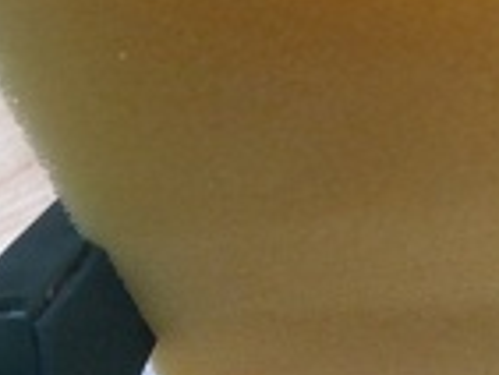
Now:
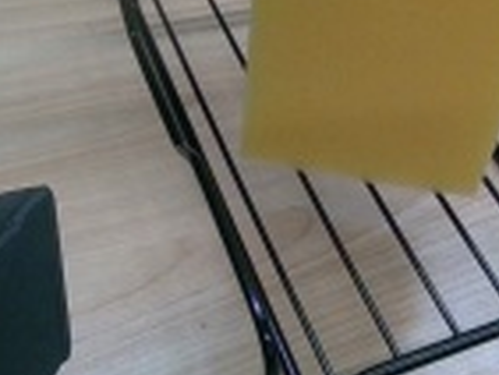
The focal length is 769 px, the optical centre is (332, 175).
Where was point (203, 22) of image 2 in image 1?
out of view
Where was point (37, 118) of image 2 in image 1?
out of view
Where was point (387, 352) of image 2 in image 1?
hidden
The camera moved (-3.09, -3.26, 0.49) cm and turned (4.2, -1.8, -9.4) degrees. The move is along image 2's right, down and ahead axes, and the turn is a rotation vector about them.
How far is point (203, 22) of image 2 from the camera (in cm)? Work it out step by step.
Same point in image 1: out of view, so can't triangulate
Depth by eye ≈ 31.0 cm
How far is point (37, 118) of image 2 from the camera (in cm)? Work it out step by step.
Same point in image 1: out of view, so can't triangulate
Depth by eye ≈ 26.5 cm
